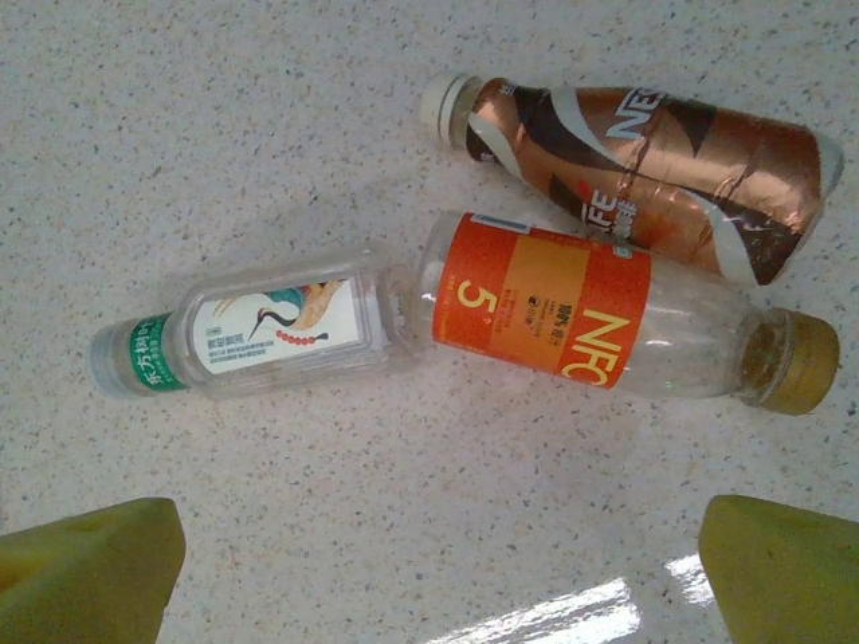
1. If a grasp were aimed at the exact centre of this view, on which side of the gold cap @ x=808, y=364 would the gripper close, left or right?
Left
2. Is pulling the gold cap @ x=808, y=364 to the left in the photo a way to move it away from the brown-sleeved coffee bottle @ x=644, y=134?
No
3. Which direction, right or left, would the brown-sleeved coffee bottle @ x=644, y=134 travel in this view if relocated farther from the gripper on the same side?
Right
